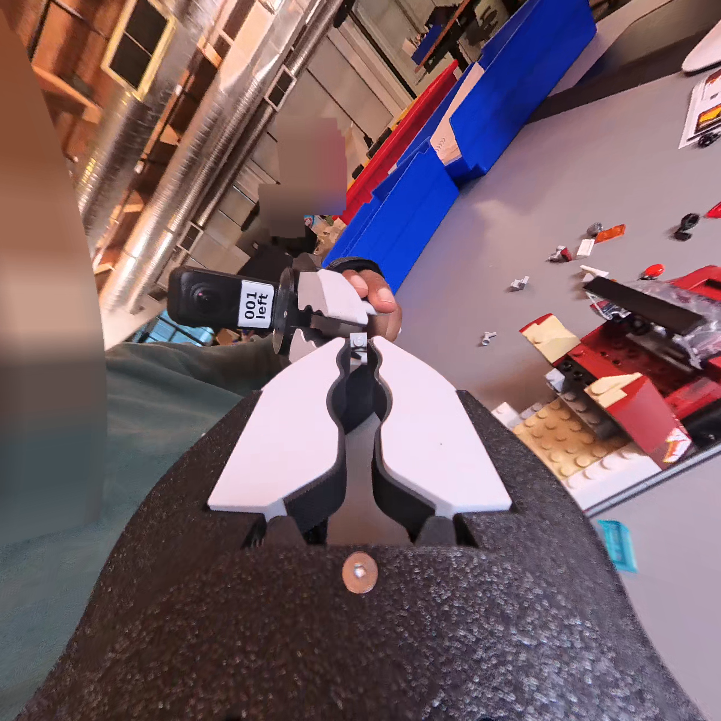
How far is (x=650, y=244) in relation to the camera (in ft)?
0.642

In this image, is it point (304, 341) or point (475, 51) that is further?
point (475, 51)

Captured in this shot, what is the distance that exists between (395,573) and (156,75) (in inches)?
159.72

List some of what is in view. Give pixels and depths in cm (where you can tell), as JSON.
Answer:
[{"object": "truck", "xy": [608, 374]}, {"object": "small grey brick", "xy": [357, 343]}, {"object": "table", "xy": [518, 218], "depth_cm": 33.9}]

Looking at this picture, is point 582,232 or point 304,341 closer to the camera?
point 304,341

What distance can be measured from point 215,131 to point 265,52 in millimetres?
1289

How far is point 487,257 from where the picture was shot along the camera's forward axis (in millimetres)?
343

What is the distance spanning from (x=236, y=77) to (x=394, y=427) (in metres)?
5.872

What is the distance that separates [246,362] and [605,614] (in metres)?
0.432

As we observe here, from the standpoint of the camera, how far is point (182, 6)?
2.424 meters

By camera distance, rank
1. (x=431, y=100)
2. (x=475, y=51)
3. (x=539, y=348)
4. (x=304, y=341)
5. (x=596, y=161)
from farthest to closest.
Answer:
1. (x=475, y=51)
2. (x=431, y=100)
3. (x=596, y=161)
4. (x=304, y=341)
5. (x=539, y=348)

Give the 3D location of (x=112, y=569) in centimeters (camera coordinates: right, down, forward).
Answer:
(-4.4, 3.7, 5.3)

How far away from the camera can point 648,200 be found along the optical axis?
217mm

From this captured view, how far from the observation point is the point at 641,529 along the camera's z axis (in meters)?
0.125

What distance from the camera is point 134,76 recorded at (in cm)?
255.4

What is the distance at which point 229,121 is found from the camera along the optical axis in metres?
4.584

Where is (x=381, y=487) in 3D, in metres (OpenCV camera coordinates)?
(0.005, 0.031, 0.073)

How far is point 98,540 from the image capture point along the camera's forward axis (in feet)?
0.660
